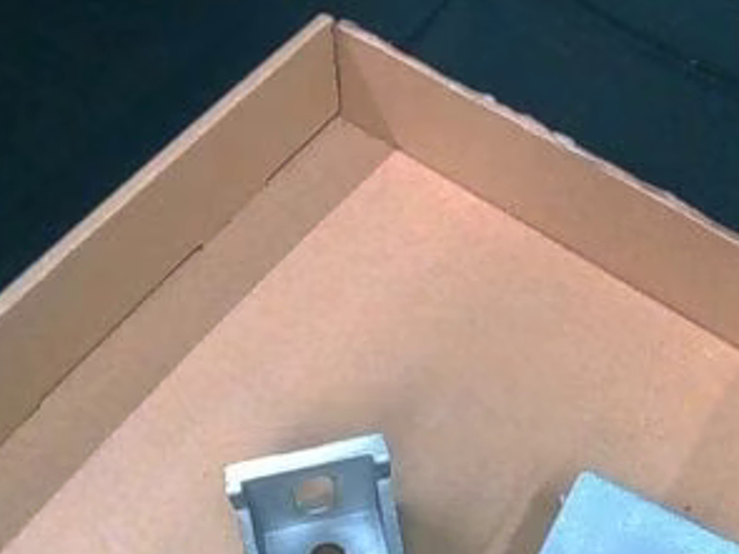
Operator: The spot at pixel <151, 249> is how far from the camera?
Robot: 27.3 cm
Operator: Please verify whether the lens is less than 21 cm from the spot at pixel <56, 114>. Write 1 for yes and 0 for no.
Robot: 0
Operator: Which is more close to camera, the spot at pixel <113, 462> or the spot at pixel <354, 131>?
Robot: the spot at pixel <113, 462>
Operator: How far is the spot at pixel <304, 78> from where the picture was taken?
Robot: 29.2 cm
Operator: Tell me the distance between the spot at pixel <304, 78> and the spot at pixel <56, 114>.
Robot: 8.9 cm
